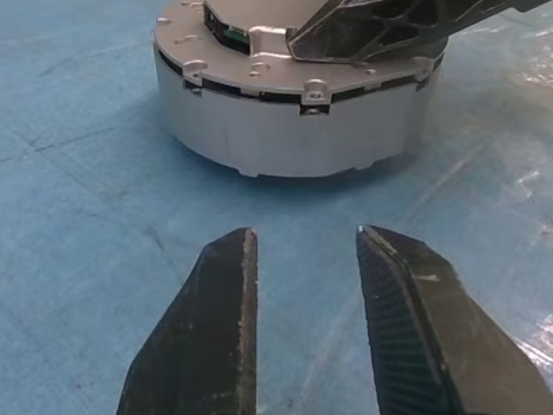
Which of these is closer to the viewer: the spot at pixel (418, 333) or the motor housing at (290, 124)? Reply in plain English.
Between the spot at pixel (418, 333) and the motor housing at (290, 124), the one closer to the camera is the spot at pixel (418, 333).
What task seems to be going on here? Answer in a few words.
Handling or assembling a mechanical part
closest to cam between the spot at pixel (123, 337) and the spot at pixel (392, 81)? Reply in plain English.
Of the spot at pixel (392, 81) and the spot at pixel (123, 337), the one nearer the lens is the spot at pixel (123, 337).
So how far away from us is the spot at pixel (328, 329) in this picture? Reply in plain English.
The picture puts the spot at pixel (328, 329) at a depth of 0.132 meters.
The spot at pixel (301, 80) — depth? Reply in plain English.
The camera sees the spot at pixel (301, 80) at a depth of 0.144 meters.
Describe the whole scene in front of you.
My two dark gripper fingers reach in from the bottom of the view, open and with nothing between them. Beyond them, a round grey metallic housing with small tabs around its rim rests on a scuffed blue surface. A black ribbed arm-like part extends over the top of the housing toward the upper right, and some shiny, clear plastic-like material lies at the right edge.
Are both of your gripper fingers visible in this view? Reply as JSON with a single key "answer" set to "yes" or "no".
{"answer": "yes"}
